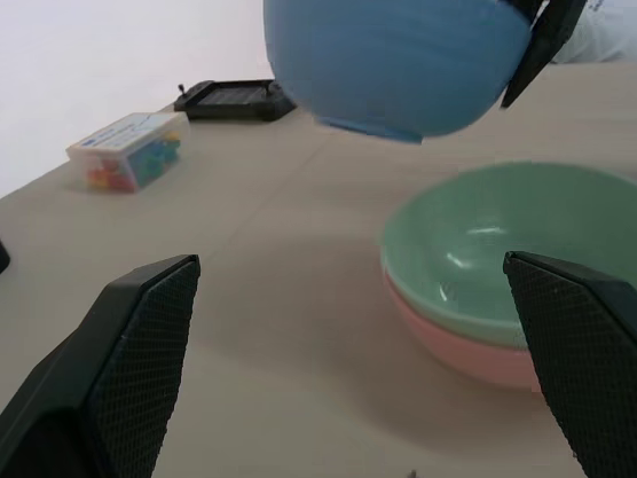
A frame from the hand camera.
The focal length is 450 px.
**Could you estimate how far the small round salmon-pink plastic bowl at pixel (466, 347) is from the camera?**
0.193 meters.

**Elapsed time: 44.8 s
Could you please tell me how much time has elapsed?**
The elapsed time is 44.8 s.

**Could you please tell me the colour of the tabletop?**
Beige

**Not the pixel distance, the real one: how far is the point at (472, 180) from the point at (511, 220)?**
0.037 meters.

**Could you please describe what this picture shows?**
A gripper's black jaws frame a tabletop with a green bowl stacked in a pink one, a blue bowl held above the table by another dark gripper, and a small clear box and a black device in the background.

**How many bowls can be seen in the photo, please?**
There are three bowls in the photo.

**In three-dimensional space, how far apart are the small round salmon-pink plastic bowl at pixel (466, 347) and the point at (527, 276)?**
0.110 meters.

